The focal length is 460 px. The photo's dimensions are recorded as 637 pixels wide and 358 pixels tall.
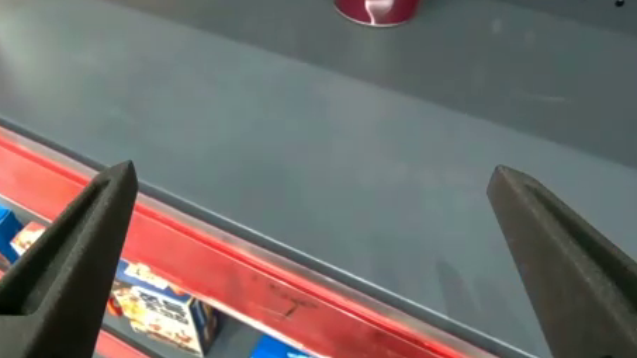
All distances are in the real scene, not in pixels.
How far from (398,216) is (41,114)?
0.225 m

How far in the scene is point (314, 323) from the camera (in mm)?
239

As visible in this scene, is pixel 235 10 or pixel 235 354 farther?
pixel 235 354

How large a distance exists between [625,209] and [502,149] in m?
0.076

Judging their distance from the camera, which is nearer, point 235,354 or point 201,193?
point 201,193

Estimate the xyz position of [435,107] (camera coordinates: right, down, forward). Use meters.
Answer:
(0.078, -0.049, 0.323)

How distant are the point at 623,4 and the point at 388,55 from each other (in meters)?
0.194

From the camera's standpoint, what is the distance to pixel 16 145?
0.833ft

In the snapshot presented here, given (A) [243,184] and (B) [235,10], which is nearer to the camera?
(A) [243,184]

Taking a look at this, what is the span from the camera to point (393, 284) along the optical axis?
0.777 ft

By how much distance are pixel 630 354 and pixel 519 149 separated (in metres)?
0.246

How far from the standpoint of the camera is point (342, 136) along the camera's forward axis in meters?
0.296

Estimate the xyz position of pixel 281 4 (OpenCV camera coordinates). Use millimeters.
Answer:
(-30, -140, 373)

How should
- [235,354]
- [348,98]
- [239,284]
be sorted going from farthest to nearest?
[235,354] → [348,98] → [239,284]

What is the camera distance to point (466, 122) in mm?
318

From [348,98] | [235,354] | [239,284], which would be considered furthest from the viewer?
[235,354]

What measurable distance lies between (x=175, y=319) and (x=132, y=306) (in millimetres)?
63

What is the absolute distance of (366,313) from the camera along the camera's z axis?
0.227m

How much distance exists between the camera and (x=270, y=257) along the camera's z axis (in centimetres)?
23.6

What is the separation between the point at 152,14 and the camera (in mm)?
347

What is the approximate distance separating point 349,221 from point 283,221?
37 millimetres

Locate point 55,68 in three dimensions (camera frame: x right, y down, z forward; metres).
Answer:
(-0.177, -0.075, 0.299)

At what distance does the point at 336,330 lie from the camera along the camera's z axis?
236 millimetres
